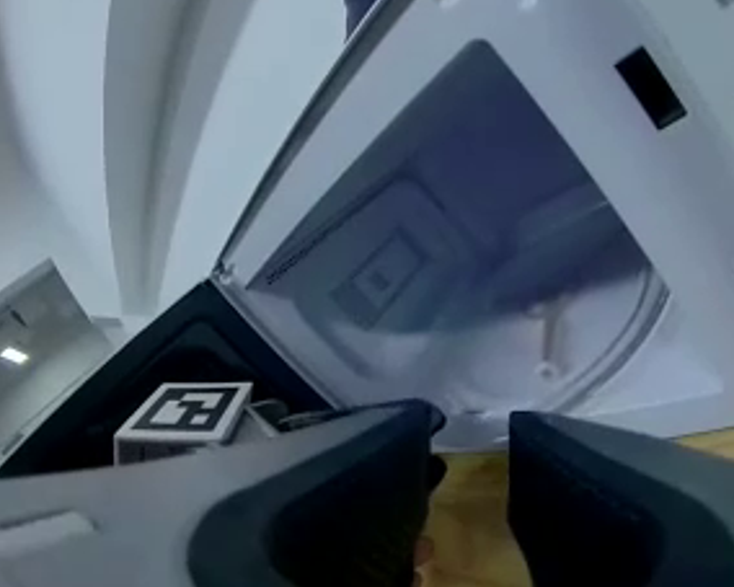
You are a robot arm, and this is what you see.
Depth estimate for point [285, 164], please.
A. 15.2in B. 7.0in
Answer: B
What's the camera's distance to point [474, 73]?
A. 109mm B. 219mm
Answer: A
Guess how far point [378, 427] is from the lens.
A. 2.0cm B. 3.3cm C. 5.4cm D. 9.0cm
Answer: D
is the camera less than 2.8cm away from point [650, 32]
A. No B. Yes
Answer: A
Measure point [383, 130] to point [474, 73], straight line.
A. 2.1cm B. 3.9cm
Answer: B
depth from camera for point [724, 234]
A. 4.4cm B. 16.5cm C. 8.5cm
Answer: C
